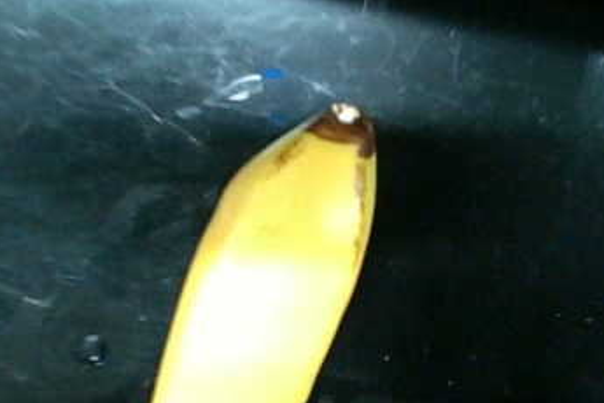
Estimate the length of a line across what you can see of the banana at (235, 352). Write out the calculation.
Real size ≈ 3.6 cm
Edge pixels: (169, 338), (319, 370)
Size in pixels = √((319 - 169)² + (370 - 338)²) = 153 px
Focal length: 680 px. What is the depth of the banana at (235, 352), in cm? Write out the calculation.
Depth = focal length × real size / size in pixels = 680 × 3.6 / 153 = 16.0 cm
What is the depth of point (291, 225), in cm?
14.9
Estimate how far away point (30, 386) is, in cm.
18.4
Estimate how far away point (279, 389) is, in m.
0.156
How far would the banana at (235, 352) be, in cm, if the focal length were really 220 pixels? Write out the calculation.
Depth = focal length × real size / size in pixels = 220 × 3.6 / 153 = 5.2 cm
